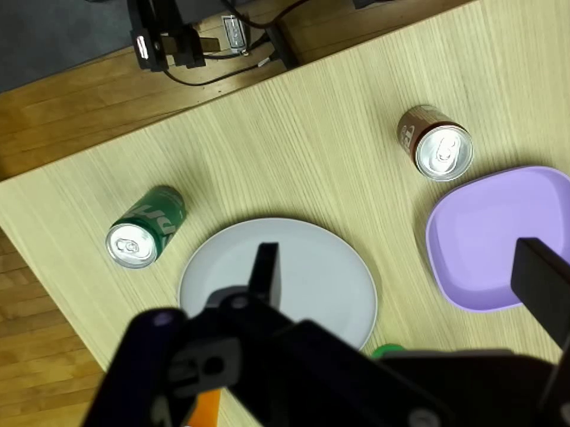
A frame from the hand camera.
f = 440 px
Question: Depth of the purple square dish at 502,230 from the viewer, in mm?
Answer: It's about 528 mm away.

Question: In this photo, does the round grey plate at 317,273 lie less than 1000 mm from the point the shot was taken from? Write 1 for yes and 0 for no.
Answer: 1

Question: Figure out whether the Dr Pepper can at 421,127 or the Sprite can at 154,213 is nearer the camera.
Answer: Going with the Dr Pepper can.

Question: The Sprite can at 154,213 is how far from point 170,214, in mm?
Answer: approx 22 mm

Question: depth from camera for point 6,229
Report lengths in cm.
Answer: That's 60.2 cm.

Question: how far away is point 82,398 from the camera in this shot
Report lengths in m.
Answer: Roughly 1.800 m.

